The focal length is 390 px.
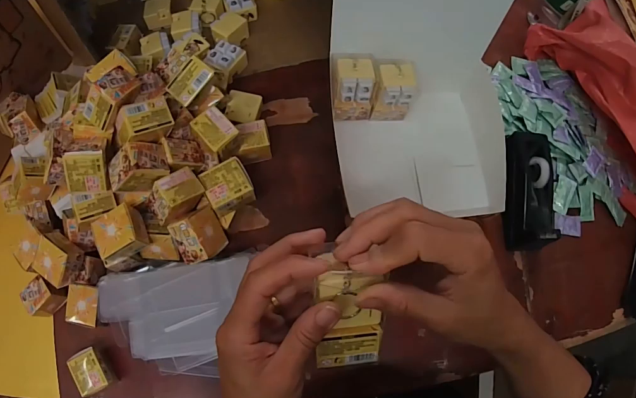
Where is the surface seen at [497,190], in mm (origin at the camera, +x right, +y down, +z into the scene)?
(232, -14, 463)

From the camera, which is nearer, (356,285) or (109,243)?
(356,285)

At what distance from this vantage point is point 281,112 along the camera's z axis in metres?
0.52

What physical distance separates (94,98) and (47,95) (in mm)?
192

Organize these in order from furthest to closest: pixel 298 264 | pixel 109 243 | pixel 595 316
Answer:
pixel 595 316 > pixel 109 243 > pixel 298 264

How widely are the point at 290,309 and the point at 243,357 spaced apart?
0.221ft

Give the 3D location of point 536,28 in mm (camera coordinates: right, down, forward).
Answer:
(371, -294, 533)

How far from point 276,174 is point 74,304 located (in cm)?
30.6

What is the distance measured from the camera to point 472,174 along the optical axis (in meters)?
0.50

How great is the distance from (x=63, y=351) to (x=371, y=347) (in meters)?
0.40

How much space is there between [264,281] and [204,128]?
222 millimetres

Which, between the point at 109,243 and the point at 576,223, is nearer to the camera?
the point at 109,243

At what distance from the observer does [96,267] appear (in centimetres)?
40.8

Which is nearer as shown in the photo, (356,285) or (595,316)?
(356,285)

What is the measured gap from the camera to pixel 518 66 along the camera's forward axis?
567 millimetres

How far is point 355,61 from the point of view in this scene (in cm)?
45.1

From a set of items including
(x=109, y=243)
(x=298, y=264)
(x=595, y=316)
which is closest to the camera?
(x=298, y=264)

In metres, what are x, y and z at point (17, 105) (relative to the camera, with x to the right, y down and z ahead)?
(-0.397, -0.138, 0.395)

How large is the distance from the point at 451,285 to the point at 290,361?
115 millimetres

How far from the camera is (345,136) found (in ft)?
1.67

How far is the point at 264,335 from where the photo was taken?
0.27 m

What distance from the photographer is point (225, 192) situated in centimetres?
40.9

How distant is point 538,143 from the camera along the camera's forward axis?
462 mm
